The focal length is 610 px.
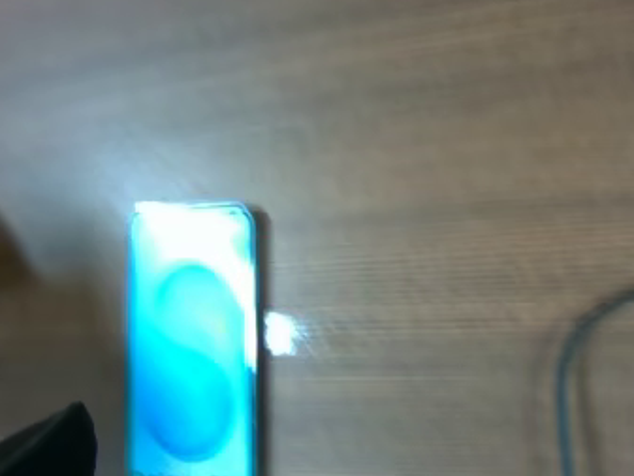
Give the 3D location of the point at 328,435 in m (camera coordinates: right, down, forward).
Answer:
(0.006, 0.091, 0.284)

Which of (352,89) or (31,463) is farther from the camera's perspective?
(352,89)

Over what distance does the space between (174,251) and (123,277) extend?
35mm

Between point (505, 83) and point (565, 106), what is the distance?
0.029 m

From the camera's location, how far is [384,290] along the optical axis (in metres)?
0.281

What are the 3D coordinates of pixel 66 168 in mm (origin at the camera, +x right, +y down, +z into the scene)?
(-137, -39, 353)

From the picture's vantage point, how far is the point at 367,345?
0.282 metres

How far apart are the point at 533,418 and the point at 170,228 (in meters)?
0.196

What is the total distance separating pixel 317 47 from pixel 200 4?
0.075 metres

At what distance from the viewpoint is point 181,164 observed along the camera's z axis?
32.7 cm

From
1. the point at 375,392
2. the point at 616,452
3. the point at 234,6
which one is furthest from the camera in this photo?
the point at 234,6

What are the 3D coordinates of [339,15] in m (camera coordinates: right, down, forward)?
(0.012, -0.111, 0.303)

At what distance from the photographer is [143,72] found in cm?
34.2

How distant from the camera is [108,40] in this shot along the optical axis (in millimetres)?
354

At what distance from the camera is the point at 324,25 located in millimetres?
306

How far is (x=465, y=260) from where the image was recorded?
0.270m

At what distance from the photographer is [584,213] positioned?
25.3 cm

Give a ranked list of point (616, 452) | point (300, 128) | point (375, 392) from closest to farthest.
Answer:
point (616, 452) < point (375, 392) < point (300, 128)

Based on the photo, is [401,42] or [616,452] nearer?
[616,452]

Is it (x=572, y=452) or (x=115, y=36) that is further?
(x=115, y=36)

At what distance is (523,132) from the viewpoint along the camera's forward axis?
0.266 metres

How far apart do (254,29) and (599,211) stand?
7.66 inches

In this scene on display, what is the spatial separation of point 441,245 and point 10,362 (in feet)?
0.796
